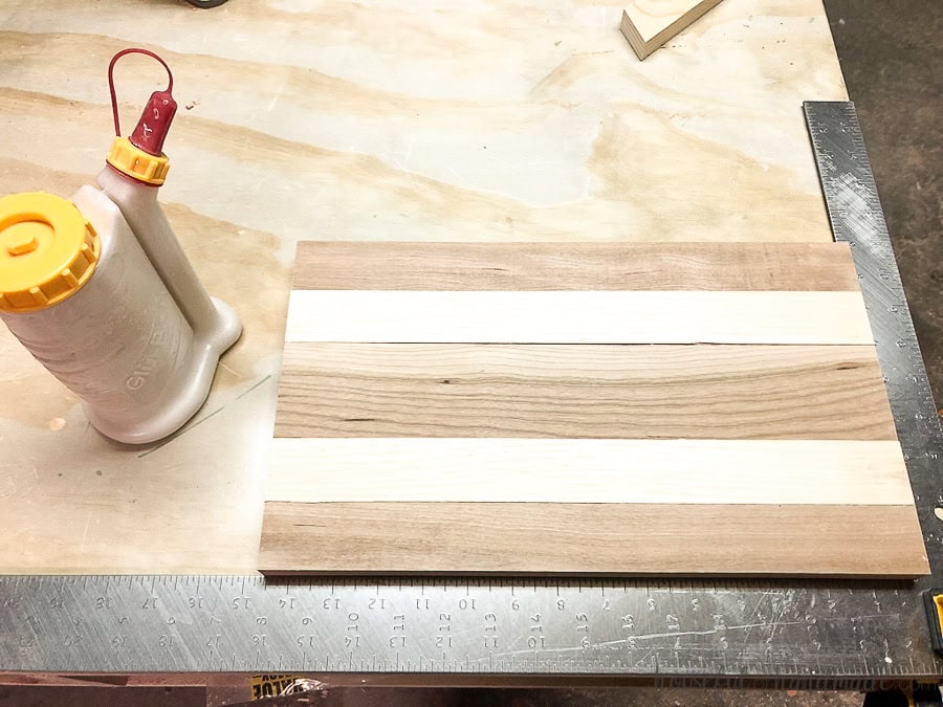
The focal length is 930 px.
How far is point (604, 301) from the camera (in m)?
0.58
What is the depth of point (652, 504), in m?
0.53
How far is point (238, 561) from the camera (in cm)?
54.4
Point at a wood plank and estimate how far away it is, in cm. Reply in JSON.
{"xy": [594, 538], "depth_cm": 52.2}
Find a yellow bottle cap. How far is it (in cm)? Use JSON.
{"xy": [137, 162], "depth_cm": 46.6}
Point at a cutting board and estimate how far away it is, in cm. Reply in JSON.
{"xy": [584, 415], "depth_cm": 55.0}
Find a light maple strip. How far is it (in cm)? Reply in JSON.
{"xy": [590, 469], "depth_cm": 53.5}
